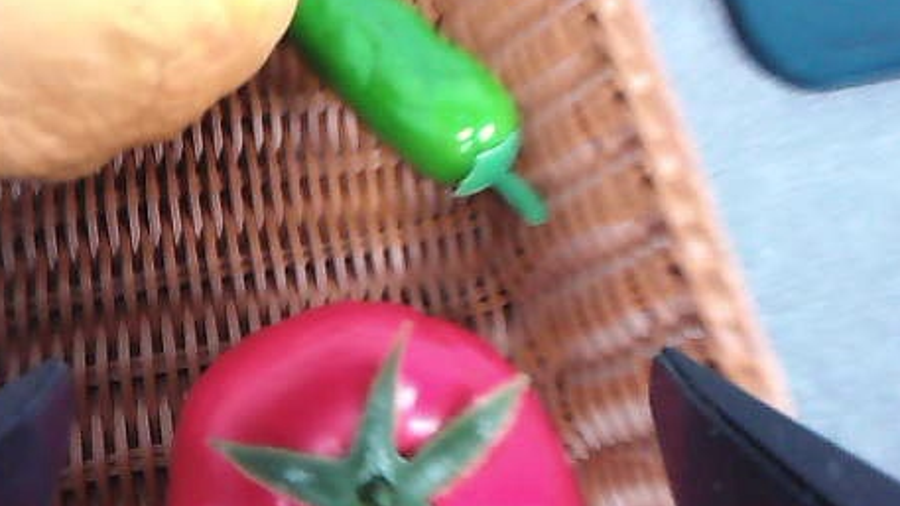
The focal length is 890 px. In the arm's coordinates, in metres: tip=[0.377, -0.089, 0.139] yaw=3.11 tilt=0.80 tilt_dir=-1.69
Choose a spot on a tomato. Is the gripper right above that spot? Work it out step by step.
Tomato: at (381, 499)
Where the gripper would land: (354, 421)
Offset right in the picture: about 0.004 m
Offset up in the picture: about -0.013 m
Picture right, in the arm's axes = (cos(yaw), sin(yaw)) = (cos(3.11), sin(3.11)) = (-1.000, 0.032)
Picture up, in the arm's axes = (-sin(yaw), cos(yaw)) = (-0.032, -1.000)
Move = offset right * picture right + offset up * picture up = 0.004 * (-1.000, 0.032) + (-0.013) * (-0.032, -1.000) = (-0.004, 0.013) m
Goal = tip + move = (0.377, -0.089) + (-0.004, 0.013) = (0.373, -0.076) m
Length of the move = sqrt((-0.004)^2 + 0.013^2) = 0.014 m
Lined up (within 0.02 m)? 0.014 < 0.02, so yes
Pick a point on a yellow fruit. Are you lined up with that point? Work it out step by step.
Yellow fruit: at (97, 16)
Where the gripper would land: (354, 421)
Offset right in the picture: about -0.055 m
Offset up in the picture: about 0.083 m
Picture right, in the arm's axes = (cos(yaw), sin(yaw)) = (cos(3.11), sin(3.11)) = (-1.000, 0.032)
Picture up, in the arm's axes = (-sin(yaw), cos(yaw)) = (-0.032, -1.000)
Move = offset right * picture right + offset up * picture up = -0.055 * (-1.000, 0.032) + 0.083 * (-0.032, -1.000) = (0.052, -0.085) m
Goal = tip + move = (0.377, -0.089) + (0.052, -0.085) = (0.429, -0.174) m
Length of the move = sqrt(0.052^2 + (-0.085)^2) = 0.100 m
Lined up (within 0.02 m)? 0.100 >= 0.02, so no
